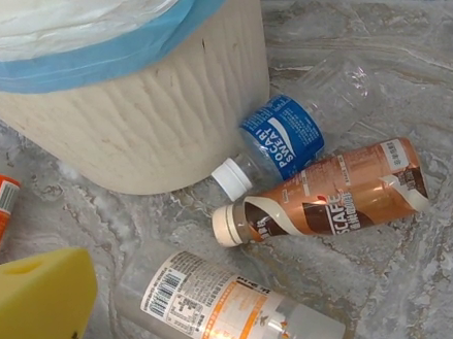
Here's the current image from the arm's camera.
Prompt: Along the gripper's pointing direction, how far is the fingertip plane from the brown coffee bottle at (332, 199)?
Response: 6.5 in.

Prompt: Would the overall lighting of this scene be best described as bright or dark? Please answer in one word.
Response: Bright

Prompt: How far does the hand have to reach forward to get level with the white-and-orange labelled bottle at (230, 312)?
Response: 4.1 in.

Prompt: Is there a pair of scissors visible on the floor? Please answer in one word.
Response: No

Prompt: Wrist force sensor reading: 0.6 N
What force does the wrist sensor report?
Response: The wrist sensor reports a force of 0.6 N.

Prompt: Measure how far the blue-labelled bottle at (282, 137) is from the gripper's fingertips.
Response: 8.8 in.

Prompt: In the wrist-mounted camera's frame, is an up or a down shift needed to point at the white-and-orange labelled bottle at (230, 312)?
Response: Down.

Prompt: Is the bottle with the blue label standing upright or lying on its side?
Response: The bottle with the blue label is lying on its side.

